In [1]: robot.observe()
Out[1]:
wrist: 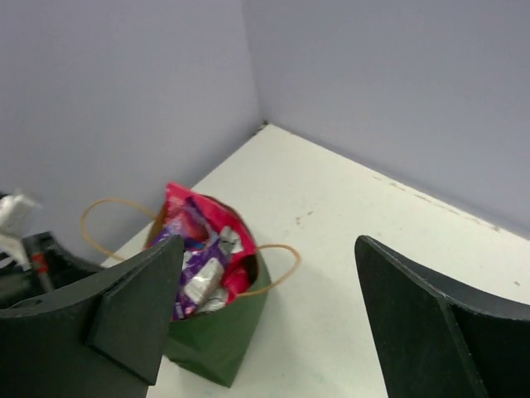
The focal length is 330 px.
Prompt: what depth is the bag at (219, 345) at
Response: The picture puts the bag at (219, 345) at a depth of 0.463 meters.

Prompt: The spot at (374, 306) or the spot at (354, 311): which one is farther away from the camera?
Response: In terms of distance to the camera, between the spot at (374, 306) and the spot at (354, 311) the larger belongs to the spot at (354, 311).

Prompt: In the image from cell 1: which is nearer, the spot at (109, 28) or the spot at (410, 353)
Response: Of the spot at (109, 28) and the spot at (410, 353), the camera is closer to the spot at (410, 353).

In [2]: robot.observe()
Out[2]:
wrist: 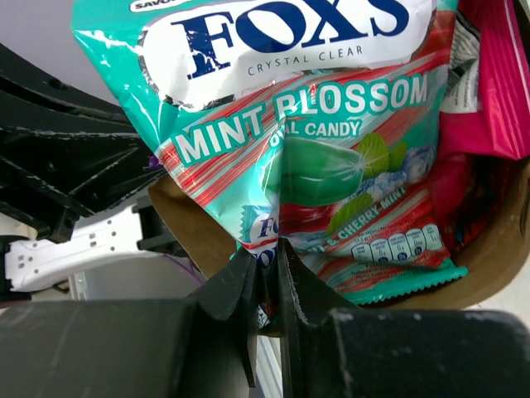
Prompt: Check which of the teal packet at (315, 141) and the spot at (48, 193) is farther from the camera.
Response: As for the teal packet at (315, 141) and the spot at (48, 193), the farther away is the spot at (48, 193).

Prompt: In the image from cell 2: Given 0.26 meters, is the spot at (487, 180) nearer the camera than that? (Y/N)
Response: Y

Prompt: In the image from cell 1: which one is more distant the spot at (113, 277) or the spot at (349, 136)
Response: Measured from the camera, the farther of the spot at (113, 277) and the spot at (349, 136) is the spot at (349, 136).

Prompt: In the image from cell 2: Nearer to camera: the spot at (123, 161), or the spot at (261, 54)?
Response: Comparing how far the spot at (123, 161) and the spot at (261, 54) are from the camera, the nearer is the spot at (261, 54).

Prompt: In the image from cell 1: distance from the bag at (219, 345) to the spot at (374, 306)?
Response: Straight-line distance, the bag at (219, 345) to the spot at (374, 306): 0.394 meters.

